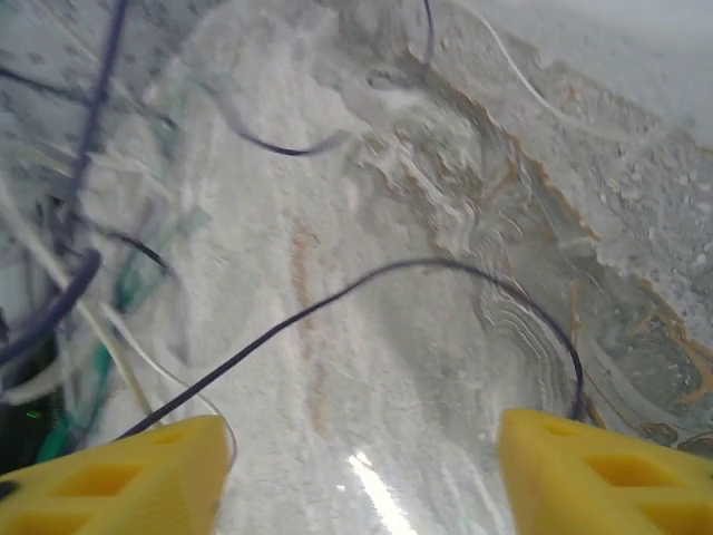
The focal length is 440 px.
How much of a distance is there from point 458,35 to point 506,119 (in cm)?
6.9

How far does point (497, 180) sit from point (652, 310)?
0.082 meters

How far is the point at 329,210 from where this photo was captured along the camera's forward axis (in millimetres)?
247

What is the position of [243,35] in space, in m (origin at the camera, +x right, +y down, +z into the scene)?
(-0.099, -0.202, 0.374)

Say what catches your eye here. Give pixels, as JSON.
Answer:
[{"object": "dark cable", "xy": [369, 279]}]

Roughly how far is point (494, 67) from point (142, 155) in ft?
1.080

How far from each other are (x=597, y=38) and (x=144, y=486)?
22.4 centimetres

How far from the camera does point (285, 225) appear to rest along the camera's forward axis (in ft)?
0.860

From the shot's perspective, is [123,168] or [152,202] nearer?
[152,202]

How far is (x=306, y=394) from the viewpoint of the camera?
0.699 ft

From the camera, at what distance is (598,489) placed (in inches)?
2.42

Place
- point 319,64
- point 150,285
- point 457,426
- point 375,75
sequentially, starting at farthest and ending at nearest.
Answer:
1. point 150,285
2. point 319,64
3. point 375,75
4. point 457,426

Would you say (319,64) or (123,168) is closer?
(319,64)

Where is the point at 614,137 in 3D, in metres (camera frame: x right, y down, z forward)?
(0.103, -0.052, 0.173)

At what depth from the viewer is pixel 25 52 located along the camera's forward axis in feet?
1.419

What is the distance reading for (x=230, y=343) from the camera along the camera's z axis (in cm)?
25.5

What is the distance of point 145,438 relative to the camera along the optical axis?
7.9 centimetres

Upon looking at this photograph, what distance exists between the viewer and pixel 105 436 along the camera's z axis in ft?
0.957
